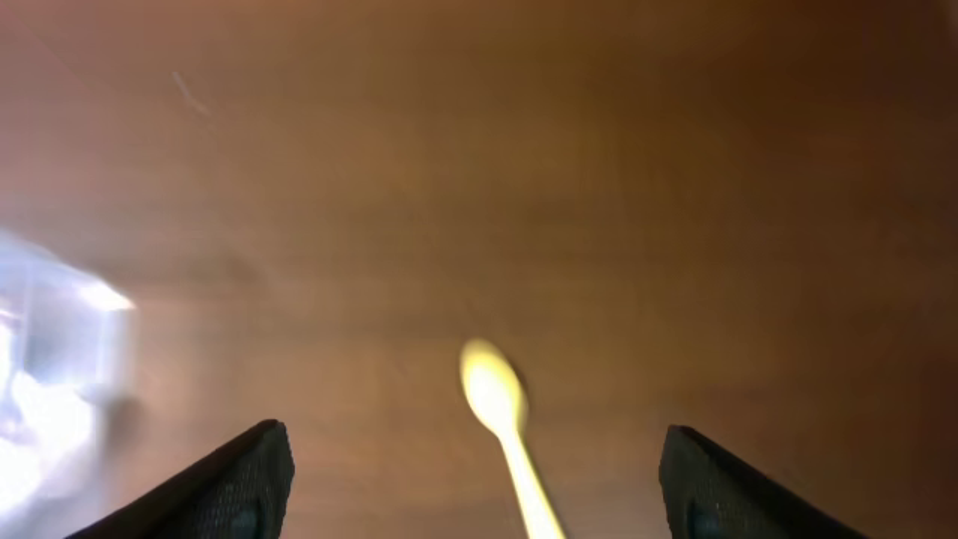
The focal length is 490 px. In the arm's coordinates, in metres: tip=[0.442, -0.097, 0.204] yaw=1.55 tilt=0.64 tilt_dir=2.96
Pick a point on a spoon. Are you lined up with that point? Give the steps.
Spoon: pixel (490, 382)
Where the gripper would land if lowered vertically: (436, 390)
Offset right in the image ≈ 0.035 m
Offset up in the image ≈ 0.006 m
Image right, in the arm's axes = (cos(yaw), sin(yaw)) = (cos(1.55), sin(1.55)) = (0.021, 1.000)
Image up, in the arm's axes = (-sin(yaw), cos(yaw)) = (-1.000, 0.021)
Move = offset right × image right + offset up × image up = 0.035 × (0.021, 1.000) + 0.006 × (-1.000, 0.021) = (-0.005, 0.035) m
Goal = tip + move = (0.442, -0.097) + (-0.005, 0.035) = (0.437, -0.062) m
Distance to move = √((-0.005)² + 0.035²) = 0.035 m
Lined up (within 0.02 m)? 0.035 ≥ 0.02, so no
